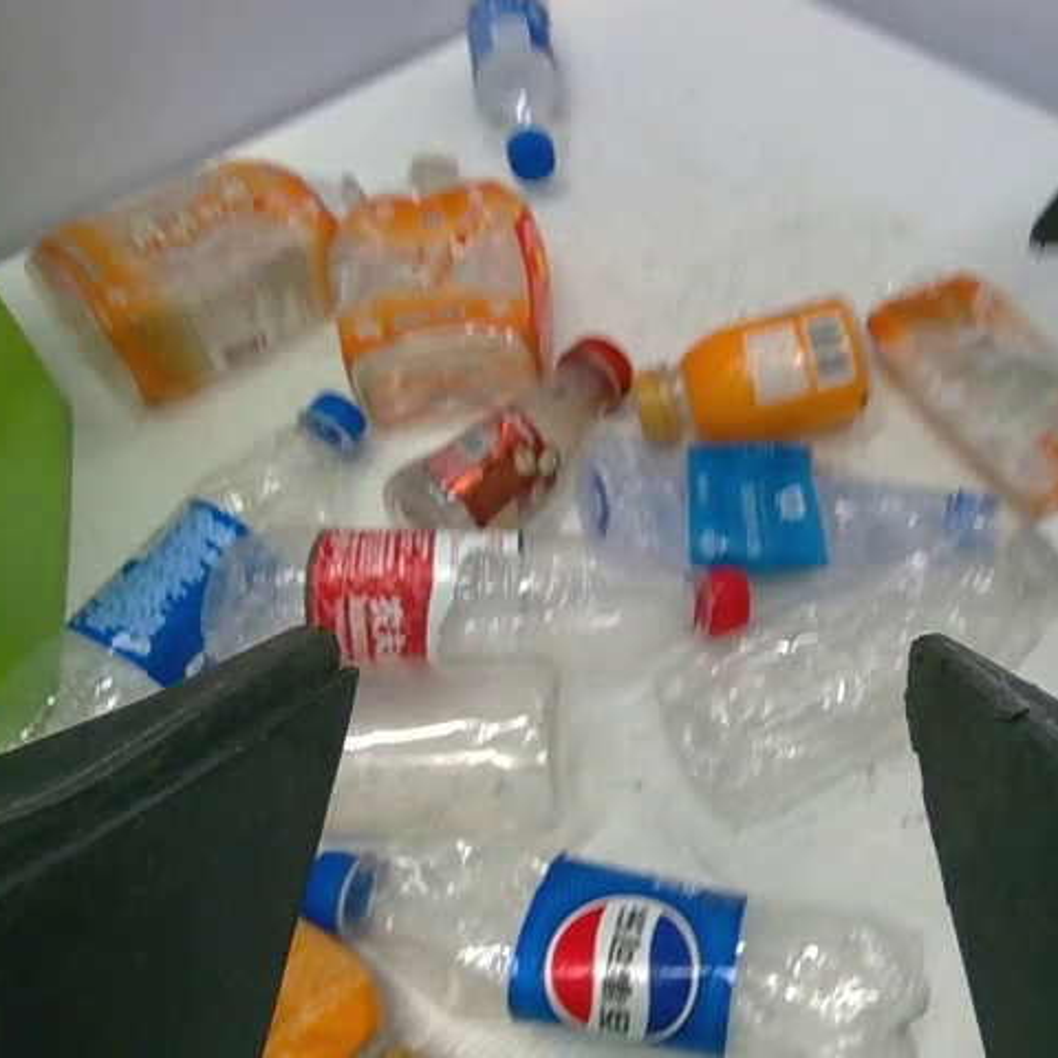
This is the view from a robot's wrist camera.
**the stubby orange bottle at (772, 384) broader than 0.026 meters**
yes

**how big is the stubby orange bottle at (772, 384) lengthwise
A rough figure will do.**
0.12 meters

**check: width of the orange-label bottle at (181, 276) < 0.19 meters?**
yes

